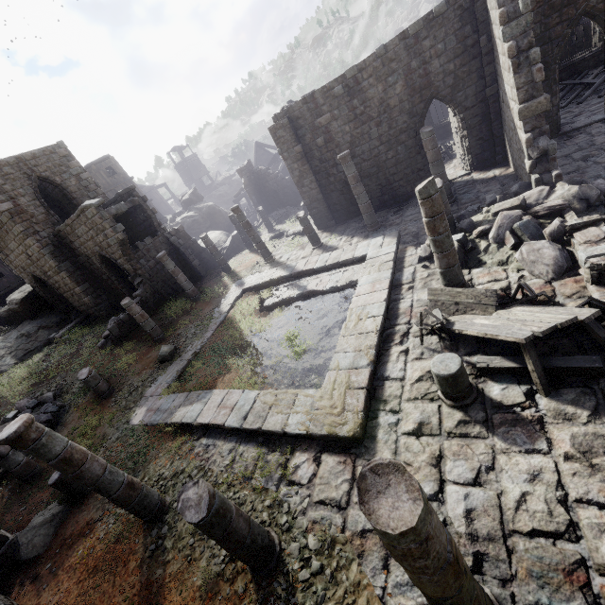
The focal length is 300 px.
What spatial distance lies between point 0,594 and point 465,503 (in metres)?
10.6

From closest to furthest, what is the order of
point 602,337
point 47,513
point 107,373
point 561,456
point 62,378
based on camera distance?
point 561,456 → point 602,337 → point 47,513 → point 107,373 → point 62,378

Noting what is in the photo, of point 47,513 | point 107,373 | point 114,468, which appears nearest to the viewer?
point 114,468

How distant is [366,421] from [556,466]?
10.8 feet

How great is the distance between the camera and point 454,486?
5.07 meters

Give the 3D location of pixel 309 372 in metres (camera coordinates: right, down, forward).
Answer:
(0.22, 2.20, 9.43)

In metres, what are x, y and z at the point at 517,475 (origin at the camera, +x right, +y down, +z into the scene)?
(3.40, 2.72, 4.78)

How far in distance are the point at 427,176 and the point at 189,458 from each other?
16.4m

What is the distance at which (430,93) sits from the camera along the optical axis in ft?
44.9

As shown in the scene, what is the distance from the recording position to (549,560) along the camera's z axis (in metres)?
3.92

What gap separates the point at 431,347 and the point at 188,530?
6.99 m

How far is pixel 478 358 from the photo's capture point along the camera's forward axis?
6.36m

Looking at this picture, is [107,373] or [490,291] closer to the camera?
[490,291]

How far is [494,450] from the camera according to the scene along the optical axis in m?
5.20

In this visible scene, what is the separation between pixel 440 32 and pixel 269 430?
1646 centimetres

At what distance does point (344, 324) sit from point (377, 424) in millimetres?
3505

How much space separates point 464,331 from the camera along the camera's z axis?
6734 millimetres

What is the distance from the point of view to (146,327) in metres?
15.1

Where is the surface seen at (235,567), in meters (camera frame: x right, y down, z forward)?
(-1.23, 4.91, 5.60)

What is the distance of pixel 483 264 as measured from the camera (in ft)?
29.7

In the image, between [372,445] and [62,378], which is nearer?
[372,445]

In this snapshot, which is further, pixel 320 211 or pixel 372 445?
pixel 320 211

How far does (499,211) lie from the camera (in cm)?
948
